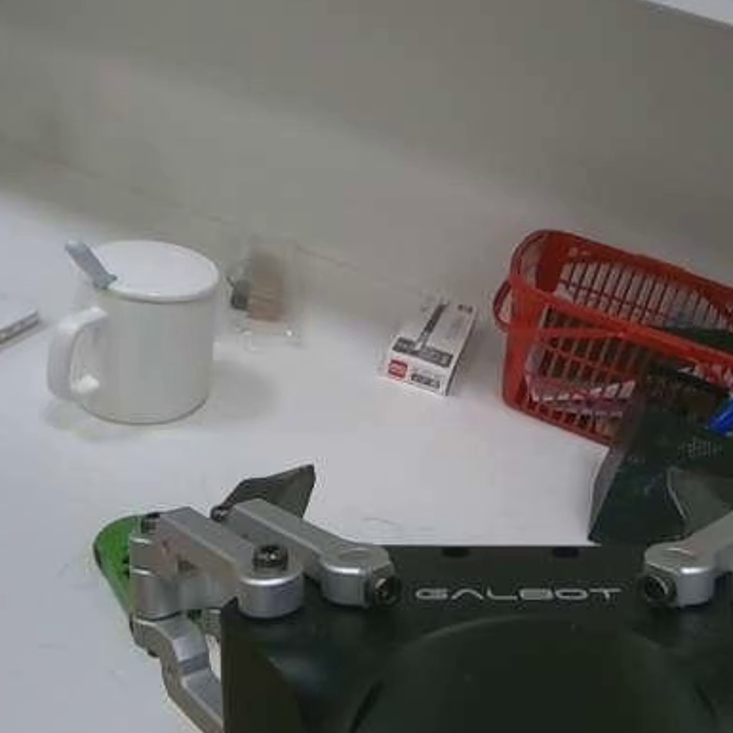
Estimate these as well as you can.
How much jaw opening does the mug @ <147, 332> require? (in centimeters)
around 9.7 centimeters

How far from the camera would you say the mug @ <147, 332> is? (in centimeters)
around 46.0 centimeters

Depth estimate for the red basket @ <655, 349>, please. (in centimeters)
around 55.1 centimeters

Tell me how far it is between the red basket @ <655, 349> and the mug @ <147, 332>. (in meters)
around 0.351 meters

